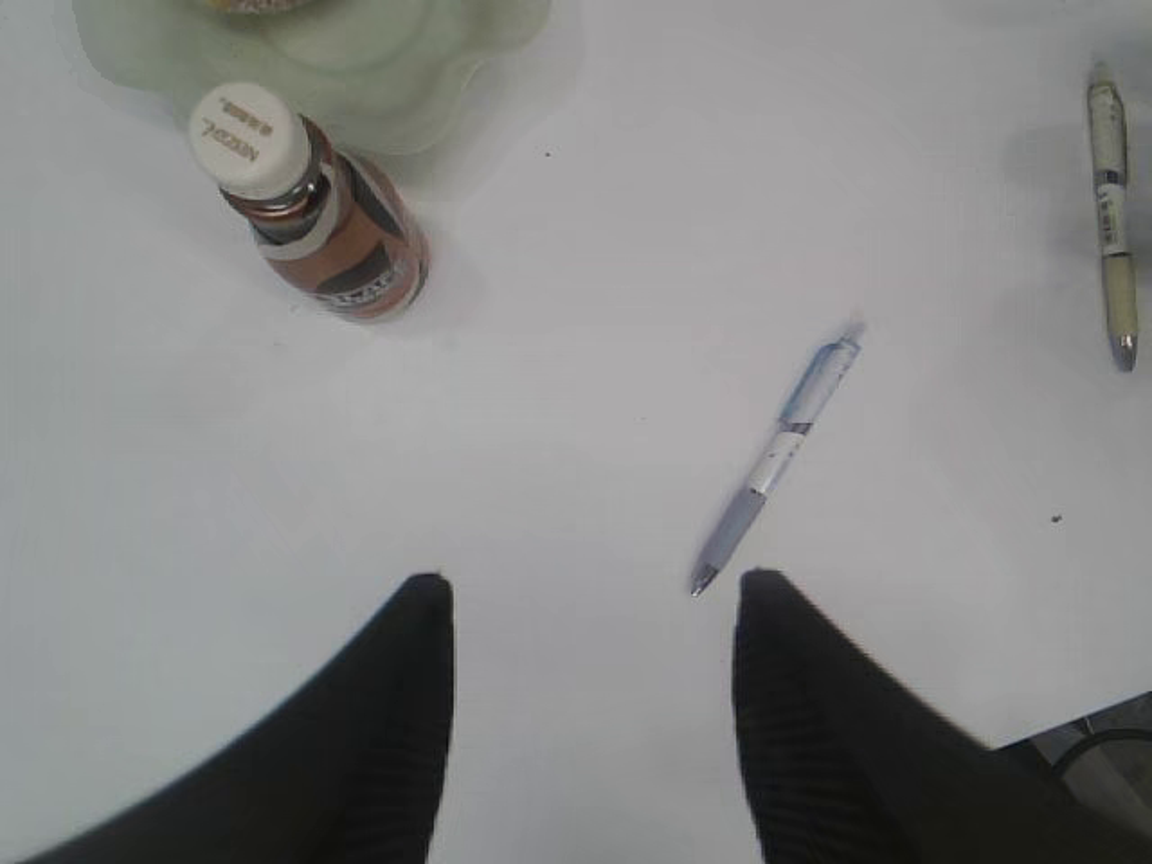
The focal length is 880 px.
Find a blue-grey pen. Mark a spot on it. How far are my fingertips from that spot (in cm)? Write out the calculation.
Where the fingertips would meet: pixel (594, 636), depth ≈ 12.0 cm
Blue-grey pen: pixel (834, 359), depth ≈ 41.2 cm
Ahead = object depth - fingertip depth = 41.2 - 12.0 = 29.2 cm
Right of the fingertips ≈ 11.7 cm
Down from the fingertips ≈ -5.2 cm
Total distance = √(ahead² + right² + down²) = √(29.2² + 11.7² + (-5.2)²) = 31.9 cm
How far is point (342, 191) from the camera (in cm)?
30.4
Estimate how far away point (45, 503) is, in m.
0.416
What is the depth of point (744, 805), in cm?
40.4
